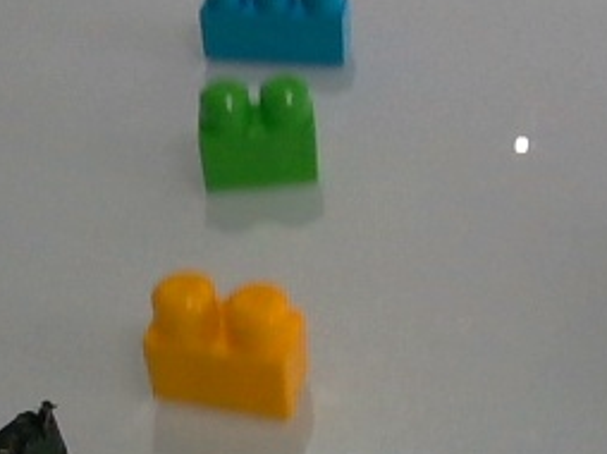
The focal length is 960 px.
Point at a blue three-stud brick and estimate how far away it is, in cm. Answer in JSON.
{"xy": [268, 25], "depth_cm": 62.0}
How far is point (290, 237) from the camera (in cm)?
51.1
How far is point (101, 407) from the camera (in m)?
0.425
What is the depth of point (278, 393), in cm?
40.4
